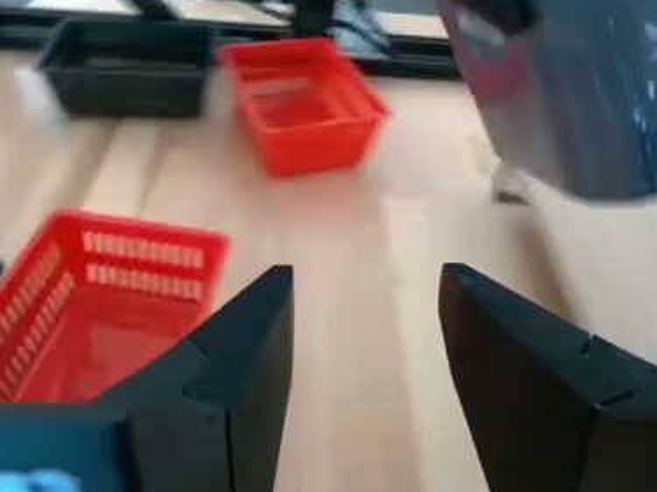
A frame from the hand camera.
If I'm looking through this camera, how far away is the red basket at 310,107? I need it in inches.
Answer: 22.1
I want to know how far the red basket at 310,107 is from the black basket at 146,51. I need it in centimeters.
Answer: 18.2
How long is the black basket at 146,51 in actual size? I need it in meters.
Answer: 0.165
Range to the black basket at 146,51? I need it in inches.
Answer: 23.0
